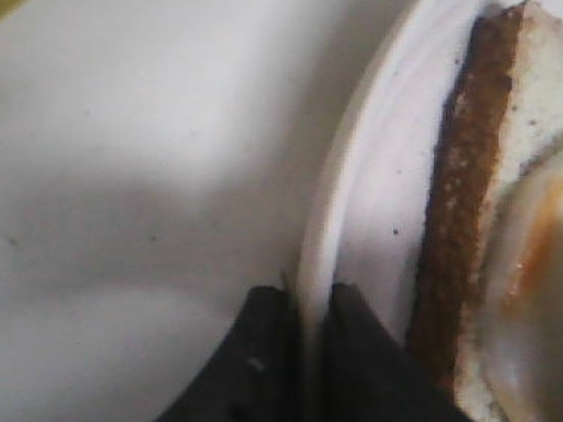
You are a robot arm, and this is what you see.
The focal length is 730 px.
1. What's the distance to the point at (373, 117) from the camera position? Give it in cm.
It's roughly 11.9cm from the lens.
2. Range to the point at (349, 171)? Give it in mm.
117mm from the camera.
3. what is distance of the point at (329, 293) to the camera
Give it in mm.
I'd say 112mm.
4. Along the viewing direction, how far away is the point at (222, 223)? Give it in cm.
Estimated at 13.6cm.
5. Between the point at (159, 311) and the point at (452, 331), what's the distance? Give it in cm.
~5.5cm
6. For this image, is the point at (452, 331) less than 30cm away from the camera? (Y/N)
Y.
